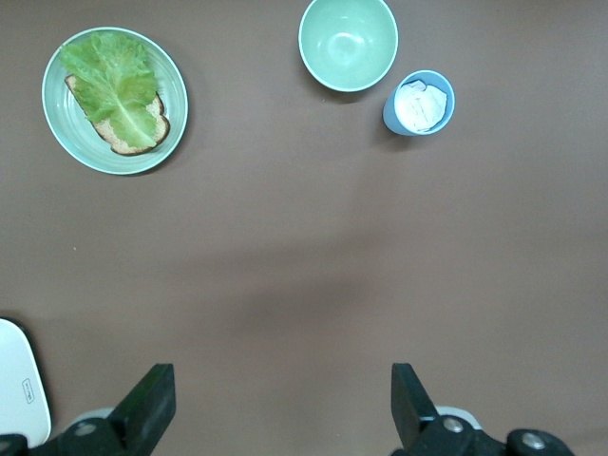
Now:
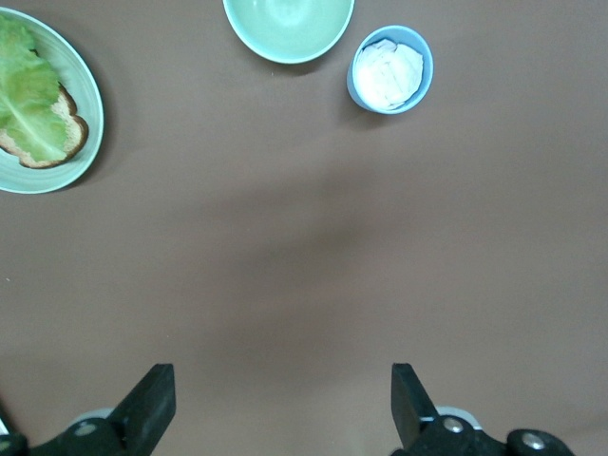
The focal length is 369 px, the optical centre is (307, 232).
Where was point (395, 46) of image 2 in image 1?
[425, 86]
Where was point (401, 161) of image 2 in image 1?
[420, 180]
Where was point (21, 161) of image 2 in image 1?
[112, 147]
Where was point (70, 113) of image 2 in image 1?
[160, 113]
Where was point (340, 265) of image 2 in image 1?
[362, 264]
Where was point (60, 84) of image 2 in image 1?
[156, 90]
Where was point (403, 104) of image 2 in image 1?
[428, 130]
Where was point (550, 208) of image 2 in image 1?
[540, 232]
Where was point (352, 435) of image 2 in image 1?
[357, 430]
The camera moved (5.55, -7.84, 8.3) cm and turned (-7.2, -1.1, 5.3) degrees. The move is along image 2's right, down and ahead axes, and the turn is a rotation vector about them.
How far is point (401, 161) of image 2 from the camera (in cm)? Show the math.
In image 1: (420, 180)
Lens distortion: small
Corrected for the turn = (420, 180) rotated by (7.2, 1.1, -5.3) degrees = (423, 120)
Parallax in y = 120 - 161 = -41 px
Pixels from centre = 120 - 232 = -112 px
Depth = (focal length * move down - pixels from centre * move ahead) / parallax = (369 * (-7.84) - (-112) * 8.3) / (-41) = (-2892.96 - (-929.6)) / (-41) = -1963.36 / (-41) = 47.9 cm
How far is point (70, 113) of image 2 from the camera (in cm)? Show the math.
In image 1: (160, 113)
Lens distortion: small
Corrected for the turn = (160, 113) rotated by (7.2, 1.1, -5.3) degrees = (148, 75)
Parallax in x = 148 - 70 = 78 px
Pixels from centre = 148 - 307 = -159 px
Depth = (focal length * move right - pixels from centre * move ahead) / parallax = (369 * 5.55 - (-159) * 8.3) / 78 = (2047.95 - (-1319.7)) / 78 = 3367.65 / 78 = 43.2 cm
